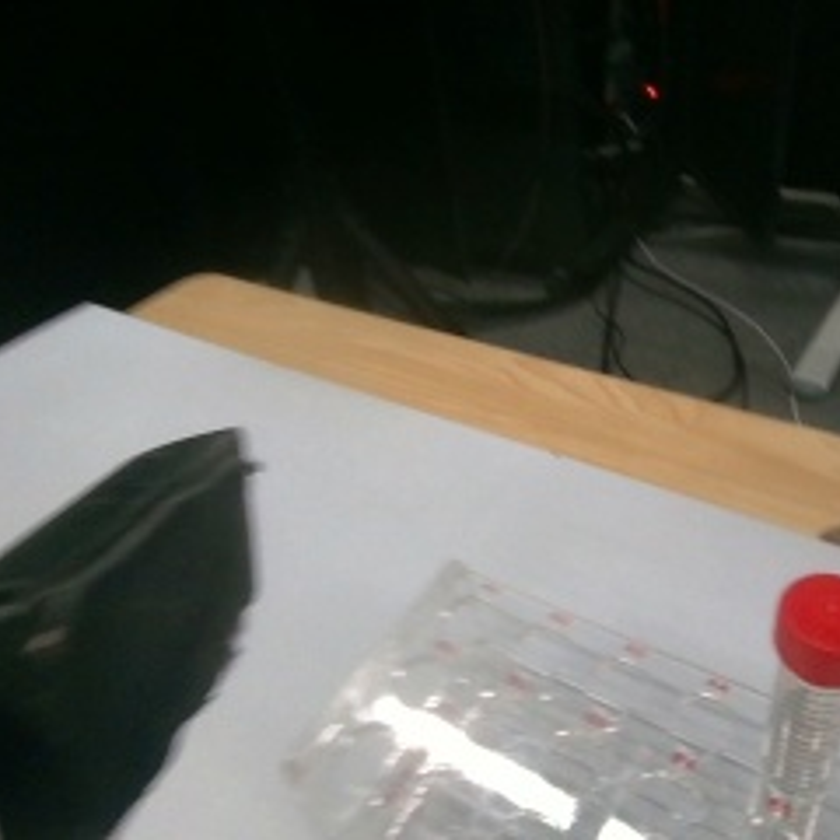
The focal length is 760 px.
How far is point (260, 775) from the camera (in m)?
0.267
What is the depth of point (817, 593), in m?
0.155
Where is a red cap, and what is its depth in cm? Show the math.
Location: (834, 621)
Endpoints: (829, 575), (829, 687)
Size in the image = 687 − 575 = 112 px
Real size ≈ 2.2 cm
Depth = focal length × real size / size in the image = 760 × 2.2 / 112 = 14.9 cm
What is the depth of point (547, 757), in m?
0.193
